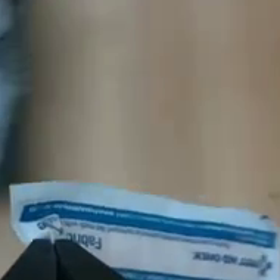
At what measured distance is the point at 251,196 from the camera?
0.197 meters

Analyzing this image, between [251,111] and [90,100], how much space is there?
0.070 m

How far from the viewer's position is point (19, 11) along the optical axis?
23.0 cm

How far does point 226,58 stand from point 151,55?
32 millimetres

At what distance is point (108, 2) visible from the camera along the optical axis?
0.248 metres

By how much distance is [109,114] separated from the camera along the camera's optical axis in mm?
226

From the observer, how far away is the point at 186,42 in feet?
0.749

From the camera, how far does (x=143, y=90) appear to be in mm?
226

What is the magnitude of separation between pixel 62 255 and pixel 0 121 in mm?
152

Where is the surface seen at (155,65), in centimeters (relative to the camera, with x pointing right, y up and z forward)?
(0.5, 3.3, 22.9)

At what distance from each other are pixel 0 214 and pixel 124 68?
3.57 inches

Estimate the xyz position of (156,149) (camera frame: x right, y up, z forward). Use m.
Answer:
(0.006, -0.004, 0.214)

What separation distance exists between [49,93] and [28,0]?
2.29 inches

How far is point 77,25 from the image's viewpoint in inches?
9.78

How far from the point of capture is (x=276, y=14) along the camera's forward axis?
22.2 centimetres

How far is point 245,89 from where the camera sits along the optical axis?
0.213 meters

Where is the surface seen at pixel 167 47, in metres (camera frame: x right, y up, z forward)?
(0.011, 0.041, 0.230)
